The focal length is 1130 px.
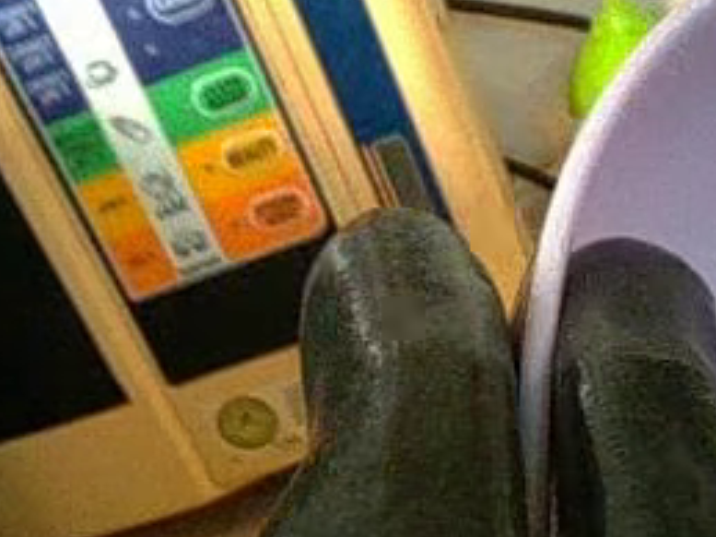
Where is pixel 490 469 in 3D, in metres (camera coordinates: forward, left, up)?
(0.065, -0.008, -0.012)

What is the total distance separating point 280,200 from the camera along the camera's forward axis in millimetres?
333

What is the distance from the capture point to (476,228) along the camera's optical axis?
0.34 meters

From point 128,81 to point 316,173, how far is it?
6.0 cm

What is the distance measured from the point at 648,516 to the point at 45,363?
31.9cm

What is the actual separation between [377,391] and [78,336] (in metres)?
0.30

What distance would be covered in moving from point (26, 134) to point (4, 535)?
144mm

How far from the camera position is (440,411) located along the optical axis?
2.70 inches

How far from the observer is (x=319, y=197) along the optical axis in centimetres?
33.3

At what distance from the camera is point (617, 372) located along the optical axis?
0.07 meters

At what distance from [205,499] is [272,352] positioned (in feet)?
0.20

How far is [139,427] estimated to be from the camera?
366mm

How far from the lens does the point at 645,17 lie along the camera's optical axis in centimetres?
38.4

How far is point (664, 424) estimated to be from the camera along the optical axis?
0.07 m

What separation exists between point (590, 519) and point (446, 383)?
0.040 ft

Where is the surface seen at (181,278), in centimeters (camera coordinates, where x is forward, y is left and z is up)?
(34.5, 5.4, -0.3)

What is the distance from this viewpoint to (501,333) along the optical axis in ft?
0.27

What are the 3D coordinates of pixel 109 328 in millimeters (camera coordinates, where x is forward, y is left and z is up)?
(354, 77, -19)
